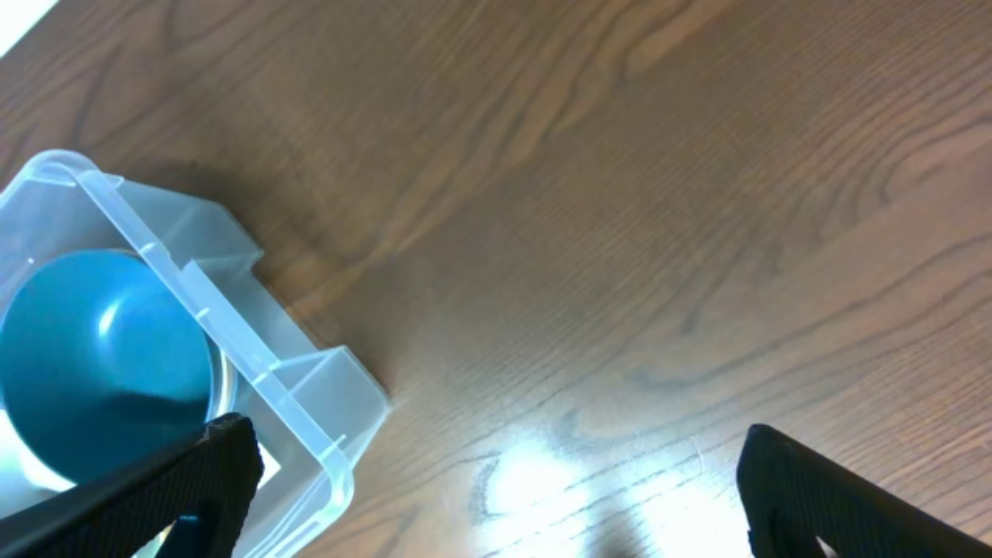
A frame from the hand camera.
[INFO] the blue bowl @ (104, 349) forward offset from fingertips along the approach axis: 0.27 meters
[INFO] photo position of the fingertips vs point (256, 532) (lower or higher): Higher
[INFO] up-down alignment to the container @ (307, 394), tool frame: Down 0.13 meters
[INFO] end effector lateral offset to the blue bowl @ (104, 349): Left 0.32 meters
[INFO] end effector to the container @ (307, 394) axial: 0.18 meters
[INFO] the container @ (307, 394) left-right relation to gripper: Left
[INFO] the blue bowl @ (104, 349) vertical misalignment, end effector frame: Down 0.15 meters
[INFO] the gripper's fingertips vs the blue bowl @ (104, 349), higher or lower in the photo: Lower
